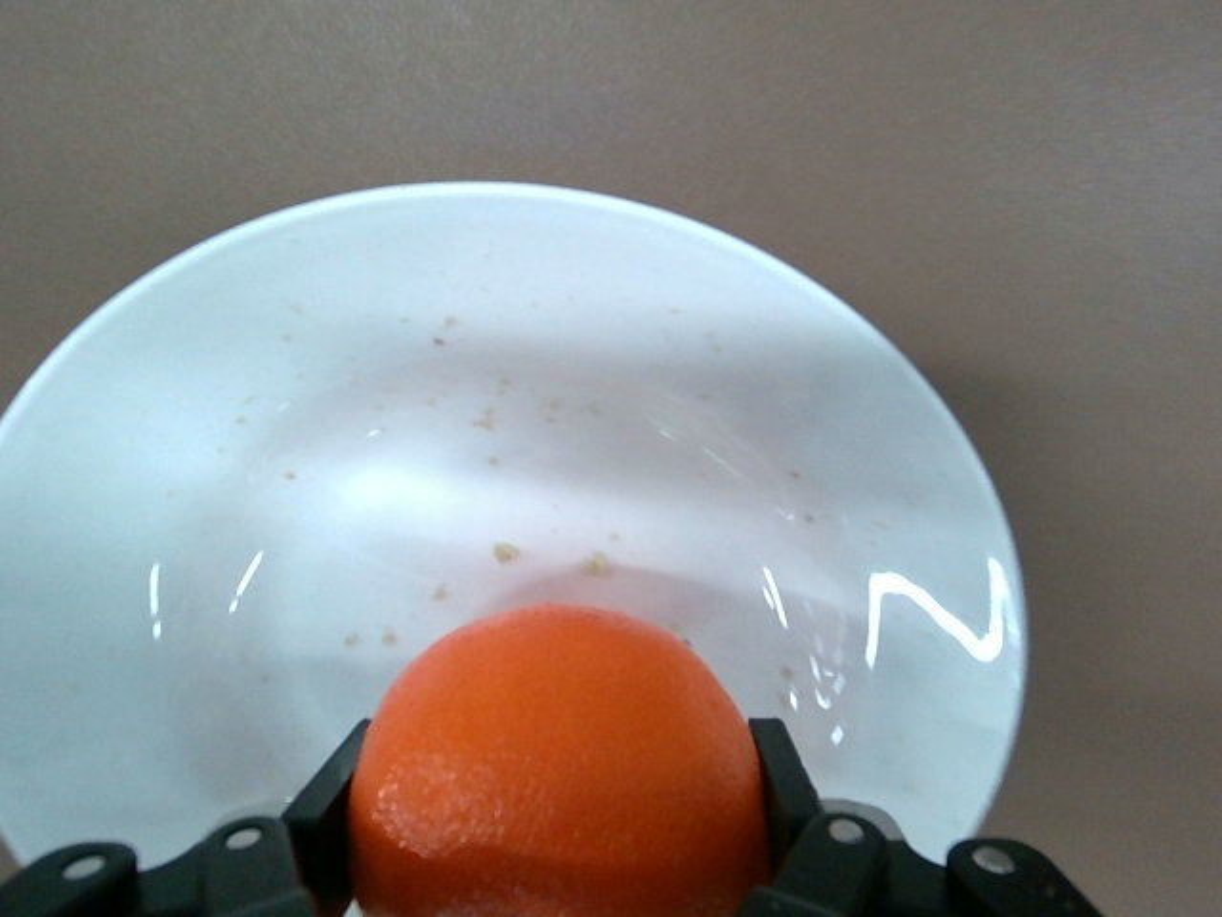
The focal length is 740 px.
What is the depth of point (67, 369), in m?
0.132
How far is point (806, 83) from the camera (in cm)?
15.5
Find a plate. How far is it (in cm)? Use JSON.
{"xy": [392, 415], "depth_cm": 16.6}
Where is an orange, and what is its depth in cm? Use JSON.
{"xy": [558, 765], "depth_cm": 11.0}
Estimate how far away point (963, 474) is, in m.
0.167
